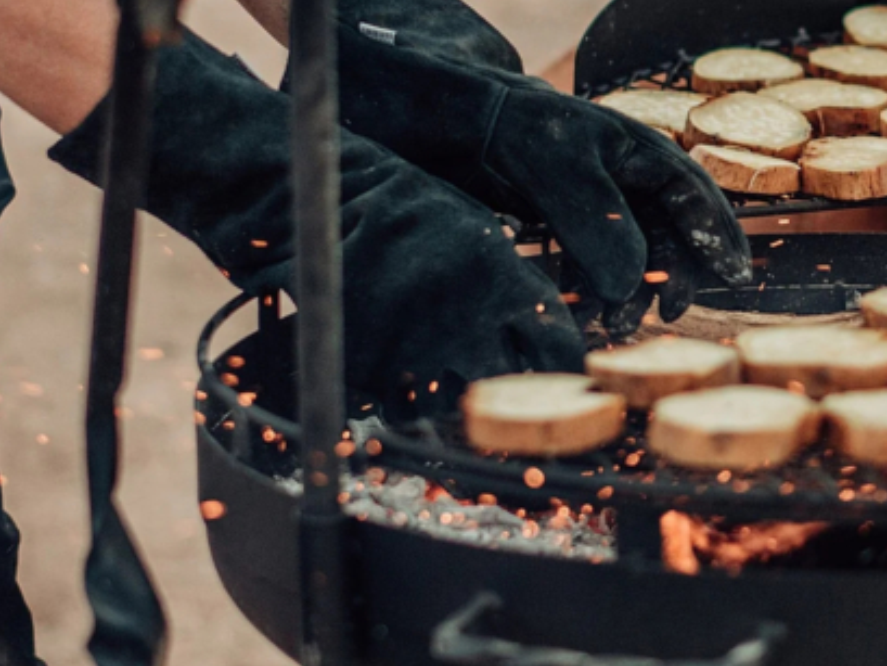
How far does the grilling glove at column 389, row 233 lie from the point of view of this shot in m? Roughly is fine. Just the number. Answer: 1.6
